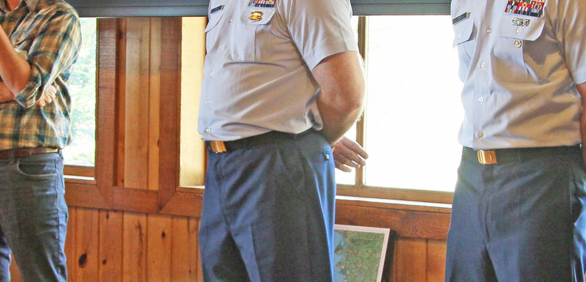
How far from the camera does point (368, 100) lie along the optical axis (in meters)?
3.72

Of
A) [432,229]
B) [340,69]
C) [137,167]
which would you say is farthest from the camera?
[137,167]

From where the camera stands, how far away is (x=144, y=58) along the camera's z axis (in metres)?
4.03

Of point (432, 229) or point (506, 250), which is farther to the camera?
point (432, 229)

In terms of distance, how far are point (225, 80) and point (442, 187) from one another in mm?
991

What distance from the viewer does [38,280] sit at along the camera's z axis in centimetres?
339

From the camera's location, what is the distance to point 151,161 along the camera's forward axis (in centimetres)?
402

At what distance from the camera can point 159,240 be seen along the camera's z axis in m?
3.99

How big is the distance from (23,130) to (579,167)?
1.75 meters

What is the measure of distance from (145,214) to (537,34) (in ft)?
6.66

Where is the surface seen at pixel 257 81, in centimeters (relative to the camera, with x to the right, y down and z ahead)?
(-9, -16, 288)

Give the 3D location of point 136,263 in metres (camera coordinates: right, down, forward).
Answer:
(-0.58, 0.46, 4.06)

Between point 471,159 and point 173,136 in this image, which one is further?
point 173,136

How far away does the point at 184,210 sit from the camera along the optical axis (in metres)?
3.93

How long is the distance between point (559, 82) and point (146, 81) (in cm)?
198

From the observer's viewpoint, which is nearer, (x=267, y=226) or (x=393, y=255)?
(x=267, y=226)

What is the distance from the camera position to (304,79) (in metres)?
2.90

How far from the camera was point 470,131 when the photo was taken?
2.52 m

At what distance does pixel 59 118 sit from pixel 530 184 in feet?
5.50

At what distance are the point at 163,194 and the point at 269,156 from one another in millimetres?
1227

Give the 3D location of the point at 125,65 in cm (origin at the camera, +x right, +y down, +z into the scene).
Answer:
(-62, -28, 408)

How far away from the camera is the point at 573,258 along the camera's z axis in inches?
94.2

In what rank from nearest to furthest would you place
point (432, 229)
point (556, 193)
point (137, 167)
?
point (556, 193) < point (432, 229) < point (137, 167)
